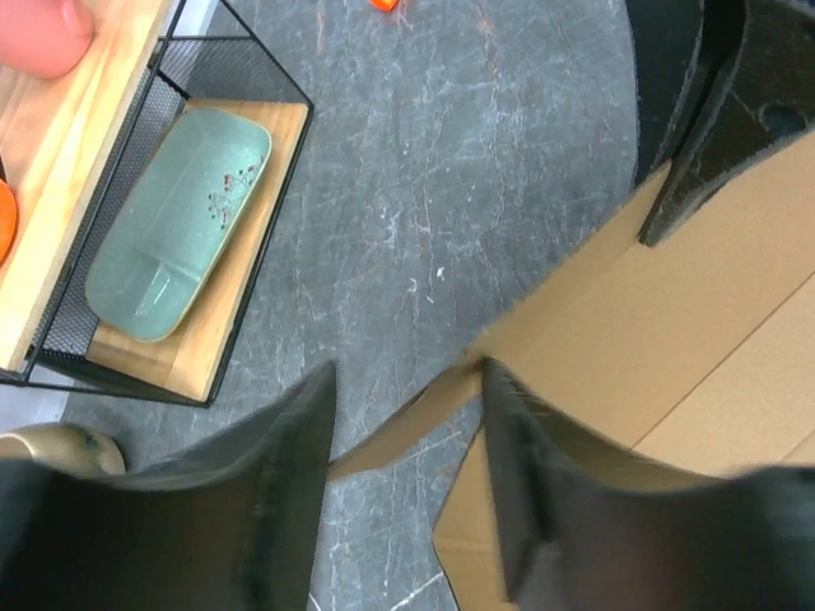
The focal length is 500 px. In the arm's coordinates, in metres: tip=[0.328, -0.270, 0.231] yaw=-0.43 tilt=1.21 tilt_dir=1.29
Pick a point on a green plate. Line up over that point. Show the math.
Green plate: at (173, 225)
Going straight down, the gripper lands at: (530, 420)
Error right in the picture ≈ -0.306 m
Error up in the picture ≈ 0.183 m
Picture right, in the arm's axes = (cos(yaw), sin(yaw)) = (cos(-0.43), sin(-0.43)) = (0.909, -0.417)
Picture up, in the arm's axes = (-sin(yaw), cos(yaw)) = (0.417, 0.909)
Move = error right * picture right + error up * picture up = -0.306 * (0.909, -0.417) + 0.183 * (0.417, 0.909) = (-0.202, 0.294) m
Goal = tip + move = (0.328, -0.270) + (-0.202, 0.294) = (0.126, 0.024) m
Distance to move = sqrt((-0.202)^2 + 0.294^2) = 0.357 m
Lined up before moving (within 0.02 m)? 0.357 >= 0.02, so no
